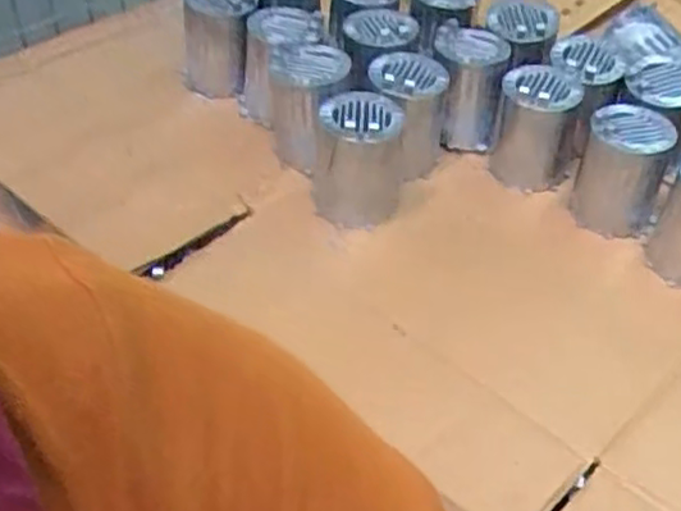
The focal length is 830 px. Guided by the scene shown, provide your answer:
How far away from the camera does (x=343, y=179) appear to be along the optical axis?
90.3cm

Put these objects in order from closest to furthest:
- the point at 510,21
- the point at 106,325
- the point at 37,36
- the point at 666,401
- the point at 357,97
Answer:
the point at 106,325 → the point at 666,401 → the point at 357,97 → the point at 510,21 → the point at 37,36

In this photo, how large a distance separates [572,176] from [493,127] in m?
0.105

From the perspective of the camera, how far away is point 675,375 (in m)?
0.745

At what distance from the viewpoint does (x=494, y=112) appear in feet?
3.009

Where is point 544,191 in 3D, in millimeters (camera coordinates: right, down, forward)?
(238, -75, 961)

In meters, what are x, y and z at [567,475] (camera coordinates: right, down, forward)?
(0.188, 0.182, 0.677)

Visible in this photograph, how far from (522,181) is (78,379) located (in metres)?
0.818

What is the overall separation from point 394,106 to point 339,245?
0.505 feet

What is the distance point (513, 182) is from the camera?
97.9cm

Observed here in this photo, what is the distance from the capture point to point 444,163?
39.05 inches

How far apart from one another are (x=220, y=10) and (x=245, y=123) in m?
0.133

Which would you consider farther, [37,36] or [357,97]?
[37,36]

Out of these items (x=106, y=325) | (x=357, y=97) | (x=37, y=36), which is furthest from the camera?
(x=37, y=36)

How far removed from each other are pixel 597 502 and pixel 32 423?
566 millimetres

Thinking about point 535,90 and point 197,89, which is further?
point 197,89

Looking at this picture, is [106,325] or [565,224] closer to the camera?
[106,325]

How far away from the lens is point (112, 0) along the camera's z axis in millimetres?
1178

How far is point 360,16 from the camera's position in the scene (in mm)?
1026

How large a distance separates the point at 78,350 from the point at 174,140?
0.803 m

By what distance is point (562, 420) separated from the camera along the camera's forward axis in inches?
27.83

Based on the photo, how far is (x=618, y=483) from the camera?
0.675 metres

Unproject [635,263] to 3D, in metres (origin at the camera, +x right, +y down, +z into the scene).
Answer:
(0.312, 0.008, 0.868)
